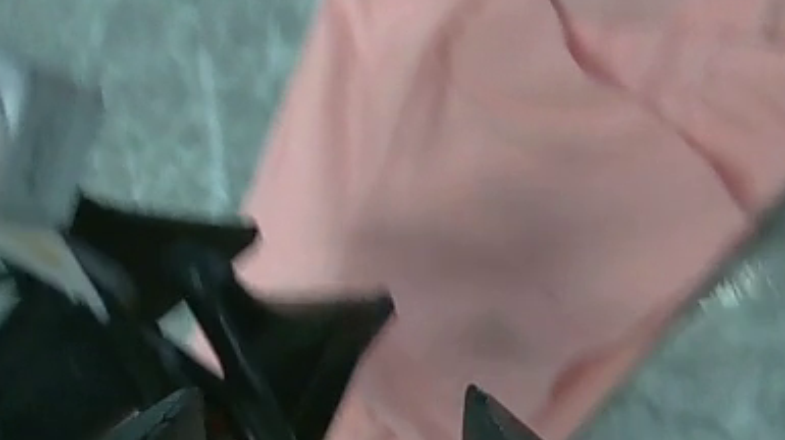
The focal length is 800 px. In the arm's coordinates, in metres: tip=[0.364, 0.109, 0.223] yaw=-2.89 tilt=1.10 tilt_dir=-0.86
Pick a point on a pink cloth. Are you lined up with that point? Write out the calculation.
Pink cloth: at (535, 131)
Spot straight below the gripper: (710, 380)
Error right in the image ≈ -0.072 m
Error up in the image ≈ 0.109 m
Image right, in the arm's axes = (cos(yaw), sin(yaw)) = (cos(-2.89), sin(-2.89)) = (-0.969, -0.249)
Image up, in the arm's axes = (-sin(yaw), cos(yaw)) = (0.249, -0.969)
Move = error right × image right + error up × image up = -0.072 × (-0.969, -0.249) + 0.109 × (0.249, -0.969) = (0.097, -0.088) m
Target = tip + move = (0.364, 0.109) + (0.097, -0.088) = (0.461, 0.021) m
Length of the move = √(0.097² + (-0.088)²) = 0.131 m
Lined up (within 0.02 m)? 0.131 ≥ 0.02, so no
